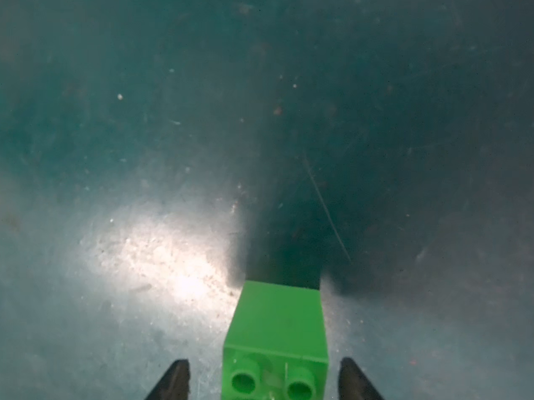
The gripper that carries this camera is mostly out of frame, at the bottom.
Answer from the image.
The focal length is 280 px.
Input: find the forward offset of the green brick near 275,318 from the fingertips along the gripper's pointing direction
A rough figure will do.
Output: 1 centimeter.
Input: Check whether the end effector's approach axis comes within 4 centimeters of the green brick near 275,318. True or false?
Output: True.
